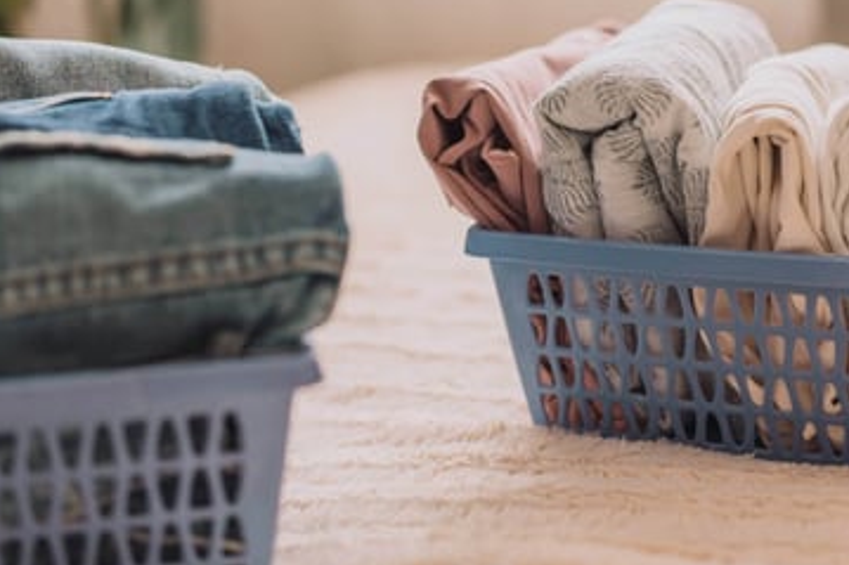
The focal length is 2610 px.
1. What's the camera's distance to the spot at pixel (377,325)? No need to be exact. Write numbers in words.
one hundred seventy-one centimetres
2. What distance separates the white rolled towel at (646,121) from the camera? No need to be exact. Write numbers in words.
one hundred forty centimetres
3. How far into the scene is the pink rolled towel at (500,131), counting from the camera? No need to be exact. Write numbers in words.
one hundred forty-five centimetres
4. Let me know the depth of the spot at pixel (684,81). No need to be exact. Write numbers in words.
one hundred forty-three centimetres
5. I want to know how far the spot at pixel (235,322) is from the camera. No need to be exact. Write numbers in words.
one hundred eighteen centimetres
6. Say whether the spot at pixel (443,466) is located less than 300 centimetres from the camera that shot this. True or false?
true
